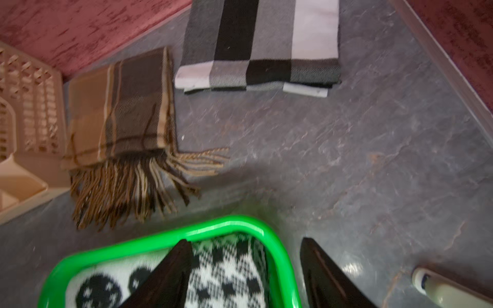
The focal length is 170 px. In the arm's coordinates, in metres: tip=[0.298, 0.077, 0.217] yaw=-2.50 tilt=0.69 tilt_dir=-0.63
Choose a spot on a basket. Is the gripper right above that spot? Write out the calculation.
Basket: pixel (285, 296)
Where the gripper would land: (273, 208)
Gap right in the picture ≈ 0.018 m
Gap up in the picture ≈ -0.076 m
Picture right, in the arm's axes = (cos(yaw), sin(yaw)) = (cos(-2.50), sin(-2.50)) = (-0.801, -0.598)
Picture up, in the arm's axes = (-sin(yaw), cos(yaw)) = (0.598, -0.801)
Move = gap right × picture right + gap up × picture up = 0.018 × (-0.801, -0.598) + (-0.076) × (0.598, -0.801) = (-0.060, 0.050) m
Target = tip + move = (0.298, 0.077) + (-0.060, 0.050) = (0.238, 0.127) m
Length of the move = √((-0.060)² + 0.050²) = 0.078 m
Lined up (within 0.02 m)? 0.078 ≥ 0.02, so no
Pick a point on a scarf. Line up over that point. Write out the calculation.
Scarf: pixel (122, 152)
Where the gripper would land: (273, 208)
Gap right in the picture ≈ -0.295 m
Gap up in the picture ≈ 0.096 m
Picture right, in the arm's axes = (cos(yaw), sin(yaw)) = (cos(-2.50), sin(-2.50)) = (-0.801, -0.598)
Picture up, in the arm's axes = (-sin(yaw), cos(yaw)) = (0.598, -0.801)
Move = gap right × picture right + gap up × picture up = -0.295 × (-0.801, -0.598) + 0.096 × (0.598, -0.801) = (0.294, 0.100) m
Target = tip + move = (0.298, 0.077) + (0.294, 0.100) = (0.592, 0.177) m
Length of the move = √(0.294² + 0.100²) = 0.311 m
Already lined up (within 0.02 m)? 0.311 ≥ 0.02, so no
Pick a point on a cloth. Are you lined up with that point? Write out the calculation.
Cloth: pixel (255, 44)
Where the gripper would land: (273, 208)
Gap right in the picture ≈ -0.024 m
Gap up in the picture ≈ 0.285 m
Picture right, in the arm's axes = (cos(yaw), sin(yaw)) = (cos(-2.50), sin(-2.50)) = (-0.801, -0.598)
Picture up, in the arm's axes = (-sin(yaw), cos(yaw)) = (0.598, -0.801)
Move = gap right × picture right + gap up × picture up = -0.024 × (-0.801, -0.598) + 0.285 × (0.598, -0.801) = (0.190, -0.214) m
Target = tip + move = (0.298, 0.077) + (0.190, -0.214) = (0.488, -0.137) m
Length of the move = √(0.190² + (-0.214)²) = 0.286 m
Lined up (within 0.02 m)? 0.286 ≥ 0.02, so no
